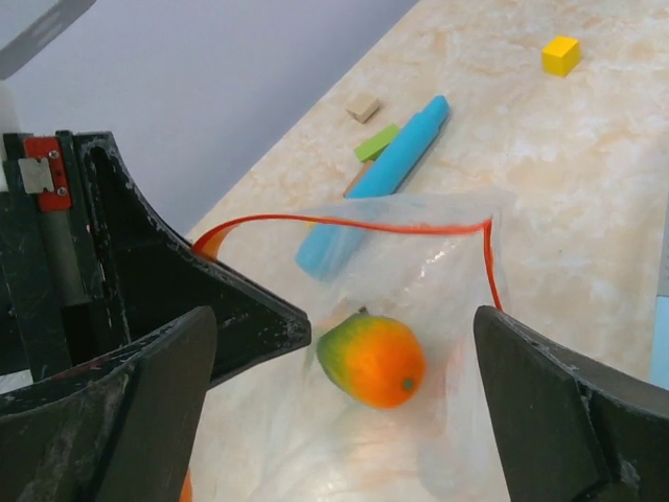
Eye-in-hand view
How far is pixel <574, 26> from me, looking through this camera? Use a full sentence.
Pixel <574, 26> has a depth from the camera of 0.467 meters.
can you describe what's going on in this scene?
black gripper fingers are around a clear plastic bag with a red-orange edge, held open over a light, marbled-looking surface. a green and orange fruit-like object shows in the bag. behind it there's a blue bottle-shaped object and a few small blocks.
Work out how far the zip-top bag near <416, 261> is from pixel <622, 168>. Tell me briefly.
Straight-line distance, the zip-top bag near <416, 261> to pixel <622, 168>: 0.187 meters.
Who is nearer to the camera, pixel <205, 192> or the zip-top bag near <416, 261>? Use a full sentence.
For pixel <205, 192> versus the zip-top bag near <416, 261>, closer to the camera is the zip-top bag near <416, 261>.
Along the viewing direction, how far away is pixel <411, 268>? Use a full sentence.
From the viewpoint of this photo, pixel <411, 268> is 0.409 meters away.
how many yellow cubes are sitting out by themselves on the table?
just one
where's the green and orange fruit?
it's in the clear plastic bag with the red-orange rim.
